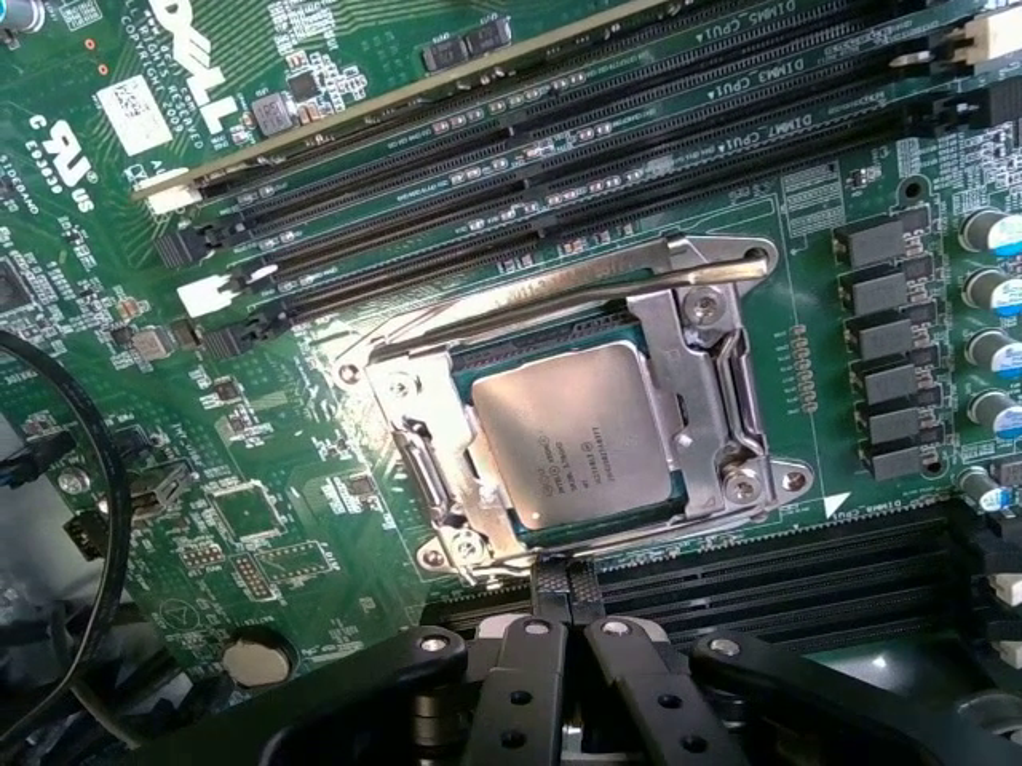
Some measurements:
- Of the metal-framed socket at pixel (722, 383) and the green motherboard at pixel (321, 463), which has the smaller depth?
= metal-framed socket
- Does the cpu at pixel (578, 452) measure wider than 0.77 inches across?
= yep
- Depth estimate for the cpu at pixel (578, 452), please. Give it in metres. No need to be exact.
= 0.15
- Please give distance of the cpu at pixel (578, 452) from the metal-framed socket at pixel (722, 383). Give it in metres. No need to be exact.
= 0.04
